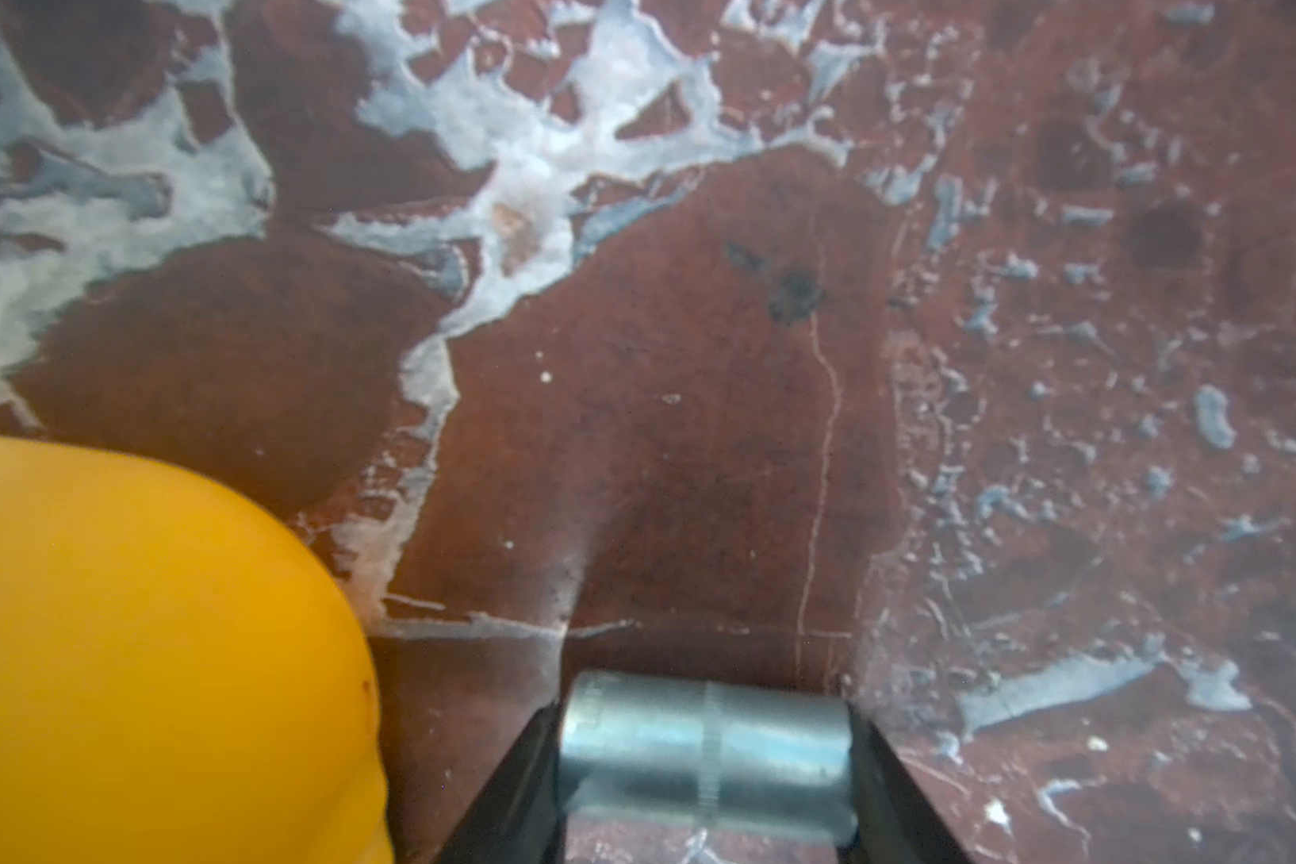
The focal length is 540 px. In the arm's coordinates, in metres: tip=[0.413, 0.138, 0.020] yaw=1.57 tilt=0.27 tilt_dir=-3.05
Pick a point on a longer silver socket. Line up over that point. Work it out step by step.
Longer silver socket: at (710, 754)
Going straight down, the gripper lands at: (698, 732)
Offset right in the picture ≈ 0.002 m
Offset up in the picture ≈ 0.005 m (measured in the arm's xy plane; from this camera angle, the point appears below the landing spot)
Picture right, in the arm's axes = (cos(yaw), sin(yaw)) = (cos(1.57), sin(1.57)) = (0.001, 1.000)
Picture up, in the arm's axes = (-sin(yaw), cos(yaw)) = (-1.000, 0.001)
Move = offset right * picture right + offset up * picture up = 0.002 * (0.001, 1.000) + 0.005 * (-1.000, 0.001) = (-0.005, 0.002) m
Target = tip + move = (0.413, 0.138) + (-0.005, 0.002) = (0.408, 0.140) m
Length of the move = sqrt((-0.005)^2 + 0.002^2) = 0.005 m
Lined up already (within 0.02 m)? 0.005 < 0.02, so yes
